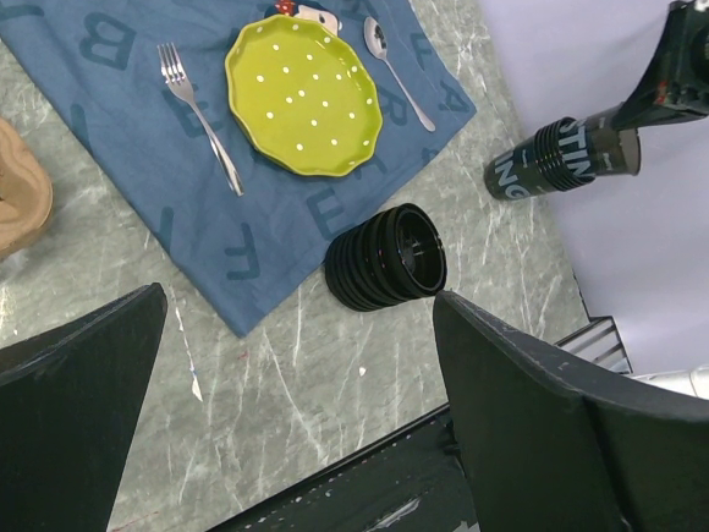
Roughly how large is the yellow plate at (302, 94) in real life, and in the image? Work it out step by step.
True size: about 19.4 cm
Edge pixels: (255, 23), (350, 171)
Size in pixels = sqrt((350 - 255)^2 + (171 - 23)^2) = 176 px
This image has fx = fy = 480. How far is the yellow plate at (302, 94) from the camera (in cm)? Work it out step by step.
Depth = focal length * true size / size in pixels = 480 * 19.4 / 176 = 52.9 cm
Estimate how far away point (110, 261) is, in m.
0.417
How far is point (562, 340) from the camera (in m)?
0.692
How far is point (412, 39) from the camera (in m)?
0.674
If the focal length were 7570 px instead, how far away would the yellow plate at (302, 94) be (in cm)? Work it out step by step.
Depth = focal length * true size / size in pixels = 7570 * 19.4 / 176 = 834.4 cm
